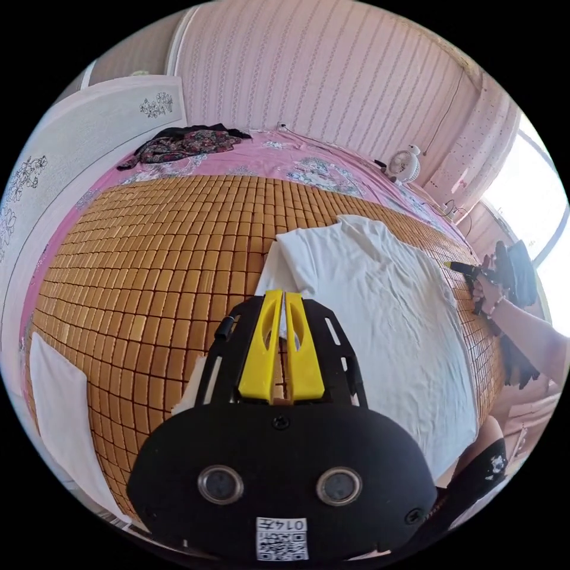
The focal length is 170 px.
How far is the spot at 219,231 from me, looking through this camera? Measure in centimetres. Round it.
28
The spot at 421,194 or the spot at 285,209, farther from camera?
spot at 421,194
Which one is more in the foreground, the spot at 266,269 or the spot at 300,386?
spot at 300,386
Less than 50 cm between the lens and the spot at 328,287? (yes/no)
yes
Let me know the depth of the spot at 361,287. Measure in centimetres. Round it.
28
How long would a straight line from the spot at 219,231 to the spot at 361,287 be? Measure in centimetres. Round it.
27
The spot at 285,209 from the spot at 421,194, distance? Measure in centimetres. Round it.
129
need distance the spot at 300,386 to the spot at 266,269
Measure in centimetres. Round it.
20
